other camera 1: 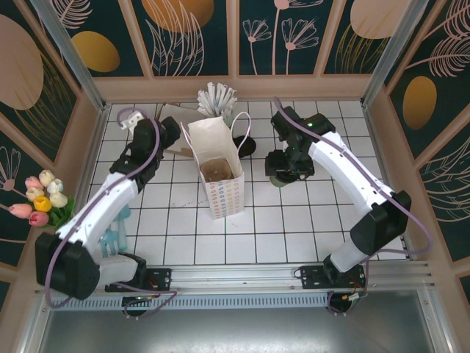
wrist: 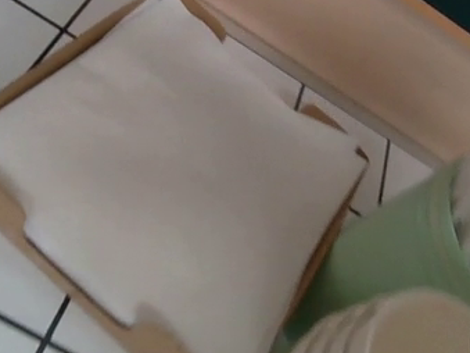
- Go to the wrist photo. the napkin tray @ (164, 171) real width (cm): 21.2
